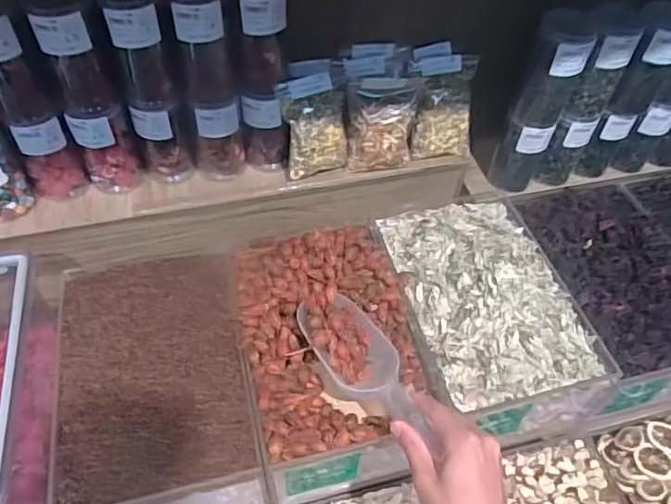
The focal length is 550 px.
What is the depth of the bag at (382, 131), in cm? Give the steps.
Edge pixels: (382, 77), (382, 170)
Real size ≈ 12.0 cm
Size in pixels = 170 - 77 = 93 px
Depth = focal length × real size / size in pixels = 550 × 12.0 / 93 = 71.0 cm
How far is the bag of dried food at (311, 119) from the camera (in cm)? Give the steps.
Edge pixels: (310, 74), (322, 172)
Real size ≈ 12.6 cm
Size in pixels = √((322 - 310)² + (172 - 74)²) = 99 px
Depth = focal length × real size / size in pixels = 550 × 12.6 / 99 = 70.0 cm
